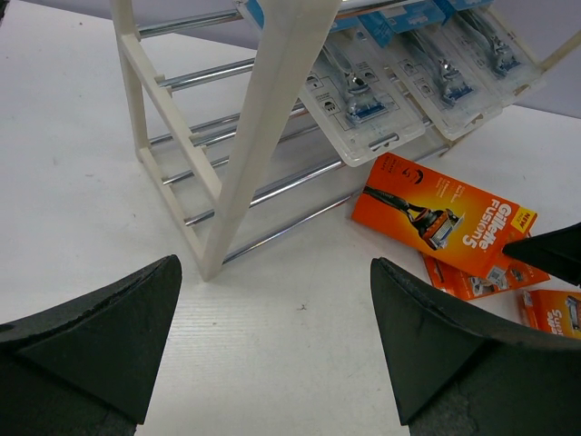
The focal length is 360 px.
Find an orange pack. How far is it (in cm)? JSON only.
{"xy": [457, 222], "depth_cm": 43.8}
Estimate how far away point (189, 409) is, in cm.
36.3
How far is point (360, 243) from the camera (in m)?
0.496
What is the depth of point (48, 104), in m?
0.448
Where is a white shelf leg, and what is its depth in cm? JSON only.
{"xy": [297, 24], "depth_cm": 11.0}
